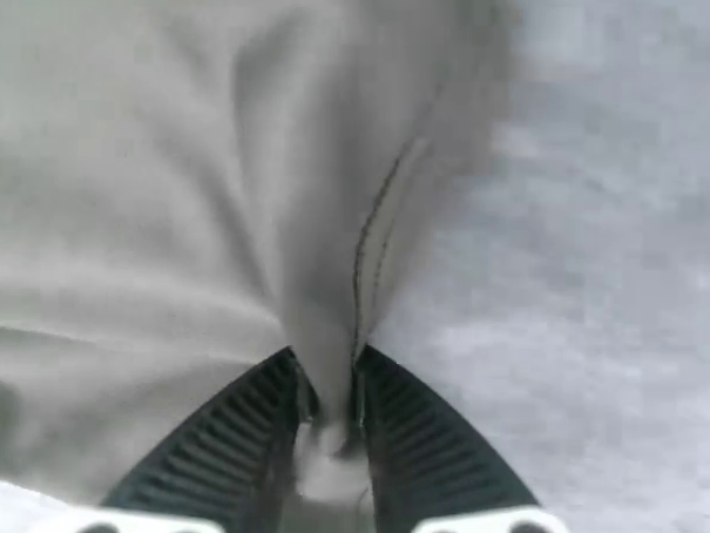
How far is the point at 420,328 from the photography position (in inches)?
5.12

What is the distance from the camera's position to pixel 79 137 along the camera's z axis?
0.361ft

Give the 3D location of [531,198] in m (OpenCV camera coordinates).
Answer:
(0.036, -0.014, 0.109)

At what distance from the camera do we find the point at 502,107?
0.100 metres

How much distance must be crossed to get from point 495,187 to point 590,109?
22 mm

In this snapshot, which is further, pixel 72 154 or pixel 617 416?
pixel 617 416

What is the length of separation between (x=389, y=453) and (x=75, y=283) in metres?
0.083

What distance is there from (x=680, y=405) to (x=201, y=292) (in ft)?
0.406

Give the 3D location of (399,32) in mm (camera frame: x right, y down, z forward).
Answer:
(8, -40, 91)

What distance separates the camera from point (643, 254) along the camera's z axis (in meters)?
0.113

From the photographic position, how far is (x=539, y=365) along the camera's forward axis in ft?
0.435

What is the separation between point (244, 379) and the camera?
0.369ft

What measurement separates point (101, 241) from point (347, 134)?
6.2 cm

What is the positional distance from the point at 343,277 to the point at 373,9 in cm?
5.4

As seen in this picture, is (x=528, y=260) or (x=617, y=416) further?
(x=617, y=416)

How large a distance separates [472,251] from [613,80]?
0.043m

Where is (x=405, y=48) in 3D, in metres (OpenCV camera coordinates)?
(0.009, -0.038, 0.093)

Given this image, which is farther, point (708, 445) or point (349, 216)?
point (708, 445)

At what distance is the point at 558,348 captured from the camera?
129mm

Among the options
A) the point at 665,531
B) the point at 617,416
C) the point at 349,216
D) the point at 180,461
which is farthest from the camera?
the point at 665,531

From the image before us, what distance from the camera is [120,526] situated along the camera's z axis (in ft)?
0.238

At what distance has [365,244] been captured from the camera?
113 millimetres

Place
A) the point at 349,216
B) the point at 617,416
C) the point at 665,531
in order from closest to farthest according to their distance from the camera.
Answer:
1. the point at 349,216
2. the point at 617,416
3. the point at 665,531
